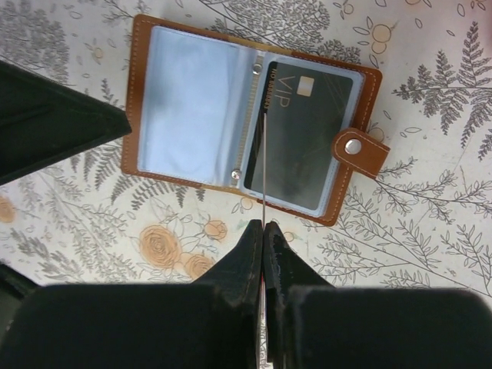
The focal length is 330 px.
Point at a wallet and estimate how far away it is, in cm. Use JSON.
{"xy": [218, 86], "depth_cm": 21.3}
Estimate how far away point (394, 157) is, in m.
0.211
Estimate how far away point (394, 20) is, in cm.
19.2
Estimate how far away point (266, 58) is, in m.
0.209
